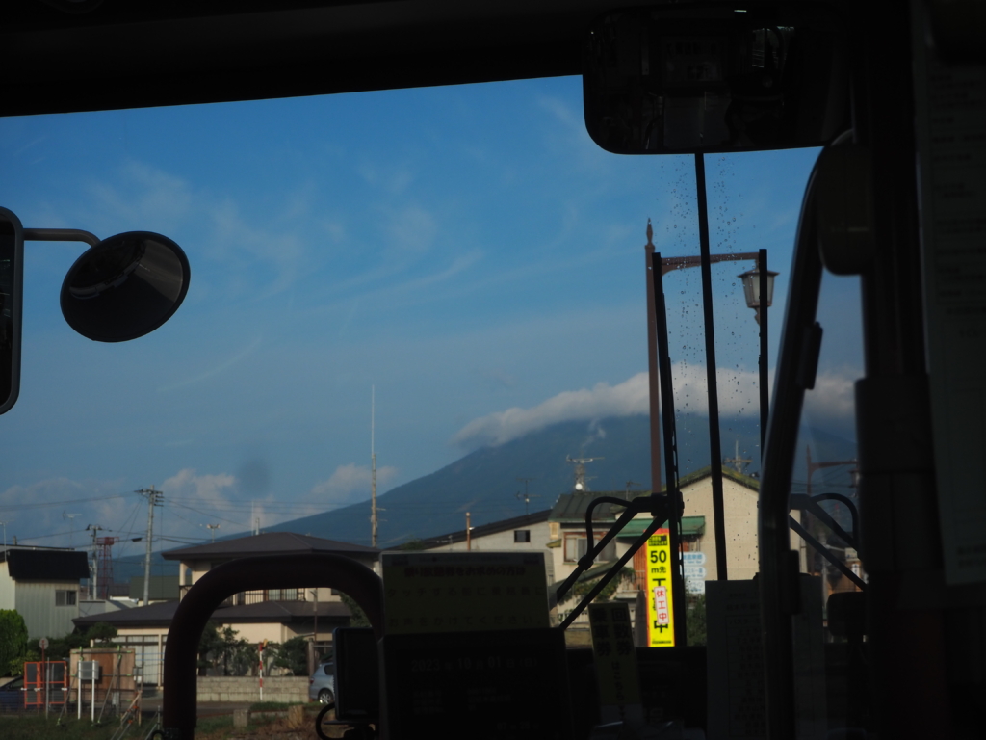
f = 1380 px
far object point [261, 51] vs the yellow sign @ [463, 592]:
Point [261, 51]
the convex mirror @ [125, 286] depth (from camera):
261cm
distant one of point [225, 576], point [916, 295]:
Point [225, 576]
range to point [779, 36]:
225cm
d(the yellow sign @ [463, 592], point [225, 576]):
41cm
